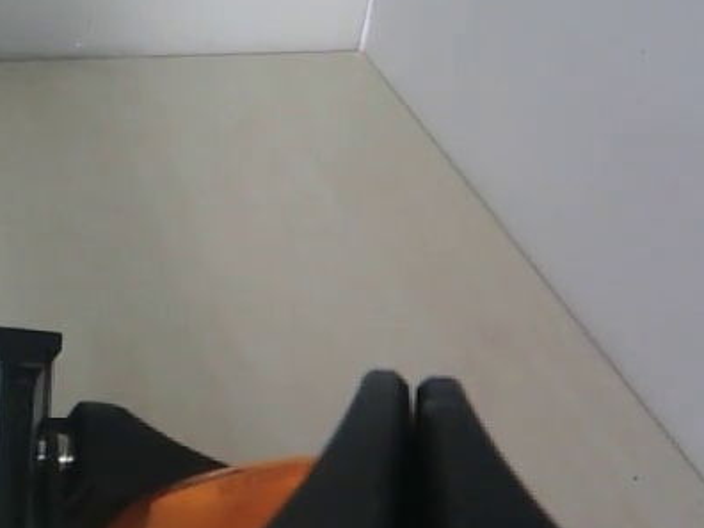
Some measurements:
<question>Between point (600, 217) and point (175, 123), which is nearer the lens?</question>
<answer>Point (600, 217).</answer>
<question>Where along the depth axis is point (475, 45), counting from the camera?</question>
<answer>65.6 centimeters.</answer>
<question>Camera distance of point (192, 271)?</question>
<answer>54.9 centimeters.</answer>
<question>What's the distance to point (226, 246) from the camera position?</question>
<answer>57.0 centimeters.</answer>
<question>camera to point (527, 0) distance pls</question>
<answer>59.6 centimeters.</answer>
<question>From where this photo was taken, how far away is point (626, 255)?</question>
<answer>54.8 centimeters.</answer>
